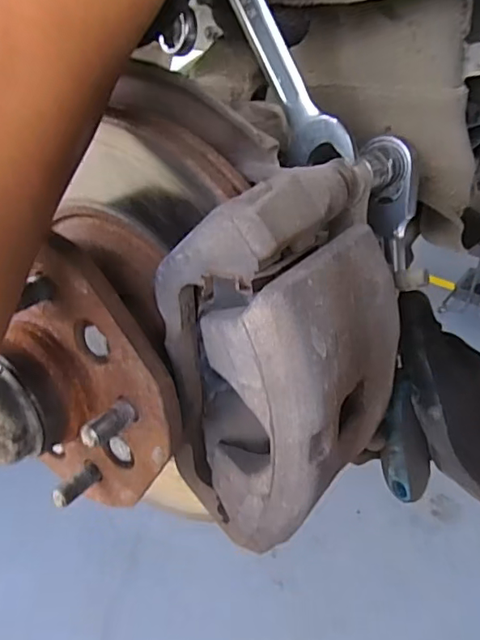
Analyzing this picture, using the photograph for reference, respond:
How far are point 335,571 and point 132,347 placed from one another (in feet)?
5.436

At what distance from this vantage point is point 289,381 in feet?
0.671

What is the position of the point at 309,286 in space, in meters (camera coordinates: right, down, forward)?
(0.028, -0.013, 0.207)

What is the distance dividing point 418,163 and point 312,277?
0.182 metres

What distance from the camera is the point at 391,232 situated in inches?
12.48

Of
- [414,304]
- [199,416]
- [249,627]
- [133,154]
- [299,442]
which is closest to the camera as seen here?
[299,442]

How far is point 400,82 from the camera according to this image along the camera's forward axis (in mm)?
331

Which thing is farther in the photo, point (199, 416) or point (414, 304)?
point (414, 304)

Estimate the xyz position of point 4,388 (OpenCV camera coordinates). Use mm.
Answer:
(-103, 30, 230)

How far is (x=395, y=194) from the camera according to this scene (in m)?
0.306

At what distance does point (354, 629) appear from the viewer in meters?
1.490

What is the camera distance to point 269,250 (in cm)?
20.1

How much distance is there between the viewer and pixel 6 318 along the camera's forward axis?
182 millimetres

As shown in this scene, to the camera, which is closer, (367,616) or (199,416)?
(199,416)

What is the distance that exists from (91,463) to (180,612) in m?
1.465

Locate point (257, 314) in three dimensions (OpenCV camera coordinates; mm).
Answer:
(7, -2, 197)

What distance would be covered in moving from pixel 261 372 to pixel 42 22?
0.463 ft

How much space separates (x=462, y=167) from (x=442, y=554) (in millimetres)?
1530

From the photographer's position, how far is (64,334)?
9.71 inches

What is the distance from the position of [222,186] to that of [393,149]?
129 mm

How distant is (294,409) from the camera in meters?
0.209

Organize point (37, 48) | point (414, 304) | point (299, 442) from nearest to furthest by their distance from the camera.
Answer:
1. point (37, 48)
2. point (299, 442)
3. point (414, 304)

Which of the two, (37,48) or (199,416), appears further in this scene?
(199,416)
